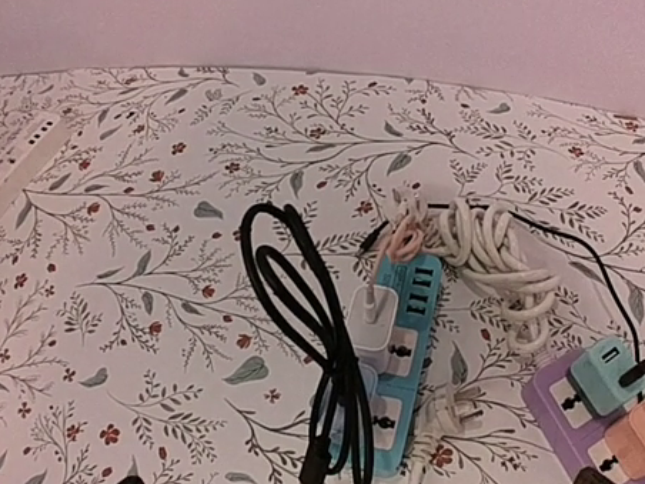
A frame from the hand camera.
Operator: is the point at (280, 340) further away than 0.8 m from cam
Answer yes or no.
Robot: No
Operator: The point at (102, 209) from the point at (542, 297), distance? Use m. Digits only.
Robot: 0.411
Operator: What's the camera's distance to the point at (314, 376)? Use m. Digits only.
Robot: 0.340
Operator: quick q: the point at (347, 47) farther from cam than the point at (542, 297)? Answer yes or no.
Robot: Yes
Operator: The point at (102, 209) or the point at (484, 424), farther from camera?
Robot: point at (102, 209)
